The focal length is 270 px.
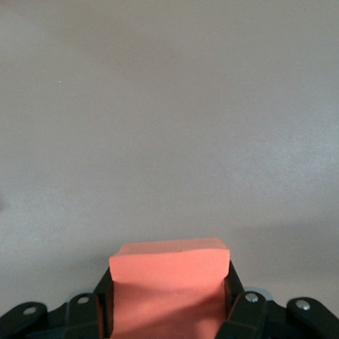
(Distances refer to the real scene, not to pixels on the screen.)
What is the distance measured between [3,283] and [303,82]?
448mm

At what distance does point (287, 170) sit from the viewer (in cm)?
31.8

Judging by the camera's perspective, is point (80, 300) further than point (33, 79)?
No

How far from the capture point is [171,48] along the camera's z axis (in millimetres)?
360

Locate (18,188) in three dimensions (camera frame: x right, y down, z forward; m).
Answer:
(-0.194, 0.024, 0.364)

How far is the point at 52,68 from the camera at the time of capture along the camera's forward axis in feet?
1.25

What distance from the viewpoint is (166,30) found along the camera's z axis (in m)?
0.36

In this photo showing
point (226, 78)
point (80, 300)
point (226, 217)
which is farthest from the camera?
point (226, 78)

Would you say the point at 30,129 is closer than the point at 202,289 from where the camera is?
No

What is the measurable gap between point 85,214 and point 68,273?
74 millimetres

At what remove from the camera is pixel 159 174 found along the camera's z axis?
340 millimetres

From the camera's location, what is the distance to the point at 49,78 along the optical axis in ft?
1.24

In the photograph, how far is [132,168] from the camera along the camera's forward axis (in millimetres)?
346

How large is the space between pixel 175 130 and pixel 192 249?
9.07 inches

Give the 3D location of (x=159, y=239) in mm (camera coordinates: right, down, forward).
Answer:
(-11, 84, 329)

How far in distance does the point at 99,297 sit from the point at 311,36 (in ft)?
1.24

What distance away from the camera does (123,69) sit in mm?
366
